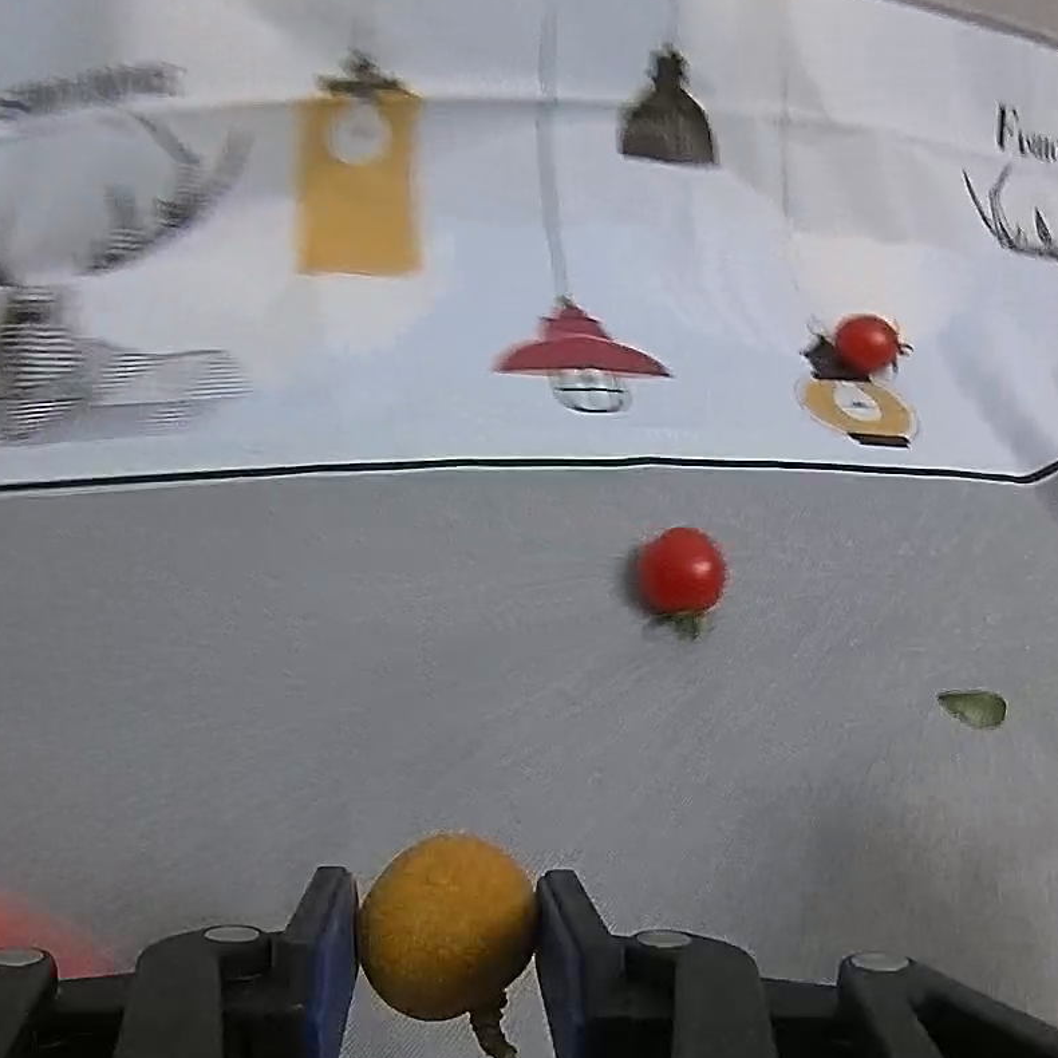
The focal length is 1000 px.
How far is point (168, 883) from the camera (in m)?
0.287
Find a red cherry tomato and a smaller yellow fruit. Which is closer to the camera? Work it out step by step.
Red cherry tomato: at (675, 569), depth ≈ 35.4 cm
Smaller yellow fruit: at (451, 914), depth ≈ 13.0 cm
Comparison: 13.0 < 35.4
Closer: smaller yellow fruit
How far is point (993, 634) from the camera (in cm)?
37.5
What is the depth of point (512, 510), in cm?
38.8
